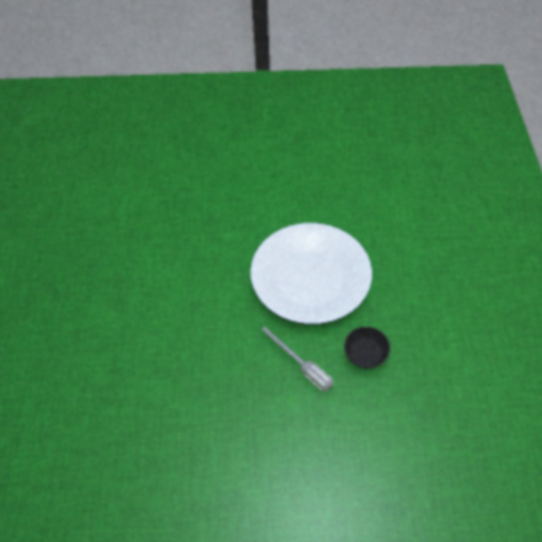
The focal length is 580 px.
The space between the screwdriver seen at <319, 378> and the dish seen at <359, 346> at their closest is 0.030 m.
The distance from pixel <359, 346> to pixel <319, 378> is 0.068 m.
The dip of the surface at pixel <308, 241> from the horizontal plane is 27°.
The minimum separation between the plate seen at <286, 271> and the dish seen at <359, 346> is 0.020 m.
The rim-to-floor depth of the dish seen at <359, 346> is 0.014 m.
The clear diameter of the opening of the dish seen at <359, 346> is 0.050 m.
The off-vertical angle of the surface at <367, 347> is 89°.
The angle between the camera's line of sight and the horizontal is 55°.
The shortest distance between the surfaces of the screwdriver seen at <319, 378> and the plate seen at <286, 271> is 0.021 m.
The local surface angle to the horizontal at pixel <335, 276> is 1°.
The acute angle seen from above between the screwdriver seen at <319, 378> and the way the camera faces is 42°.
